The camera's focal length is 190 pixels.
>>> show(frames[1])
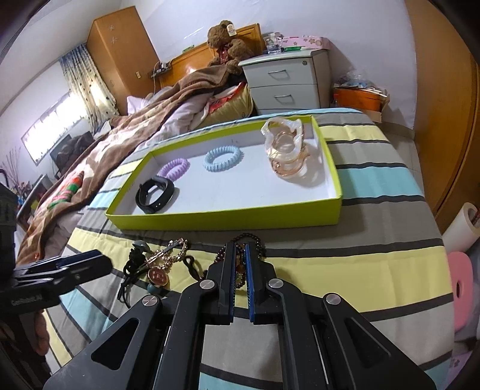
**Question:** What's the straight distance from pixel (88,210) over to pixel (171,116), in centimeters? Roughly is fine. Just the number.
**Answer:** 57

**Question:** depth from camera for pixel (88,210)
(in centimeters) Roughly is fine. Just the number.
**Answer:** 32

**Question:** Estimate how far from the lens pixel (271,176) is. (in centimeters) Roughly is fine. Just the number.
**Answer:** 20

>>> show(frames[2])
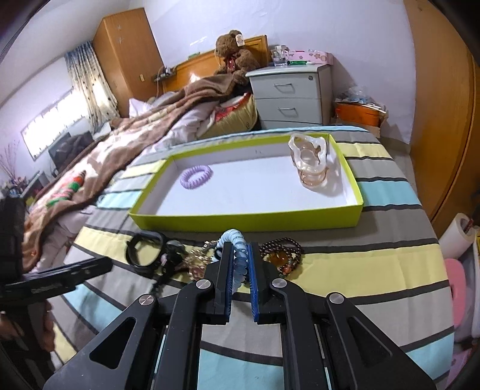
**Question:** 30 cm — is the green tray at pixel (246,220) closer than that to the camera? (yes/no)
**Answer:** Yes.

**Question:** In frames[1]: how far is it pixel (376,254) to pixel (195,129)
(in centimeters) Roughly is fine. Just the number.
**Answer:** 84

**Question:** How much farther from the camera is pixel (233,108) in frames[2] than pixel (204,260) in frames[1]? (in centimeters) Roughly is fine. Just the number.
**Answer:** 78

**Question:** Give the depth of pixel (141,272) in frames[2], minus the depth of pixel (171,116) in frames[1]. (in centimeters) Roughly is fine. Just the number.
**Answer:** -54

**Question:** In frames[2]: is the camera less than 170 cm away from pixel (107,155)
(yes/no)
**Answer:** Yes.

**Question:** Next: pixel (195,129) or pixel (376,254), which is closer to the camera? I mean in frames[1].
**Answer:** pixel (376,254)

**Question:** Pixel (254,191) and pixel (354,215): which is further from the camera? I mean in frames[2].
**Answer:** pixel (254,191)

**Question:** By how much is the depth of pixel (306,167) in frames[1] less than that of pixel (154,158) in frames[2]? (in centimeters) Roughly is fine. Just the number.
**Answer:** 23

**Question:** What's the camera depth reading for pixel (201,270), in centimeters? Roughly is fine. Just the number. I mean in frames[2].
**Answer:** 16

